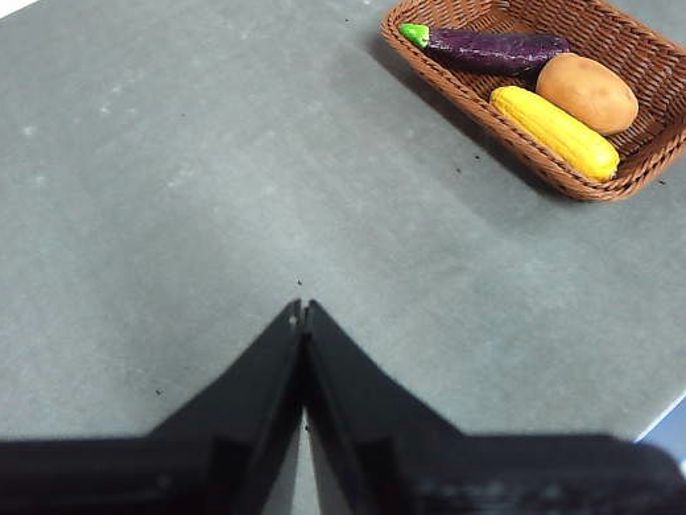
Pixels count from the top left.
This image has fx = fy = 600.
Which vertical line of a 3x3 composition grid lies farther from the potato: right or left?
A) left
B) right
A) left
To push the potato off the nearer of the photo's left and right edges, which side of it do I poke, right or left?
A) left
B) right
A) left
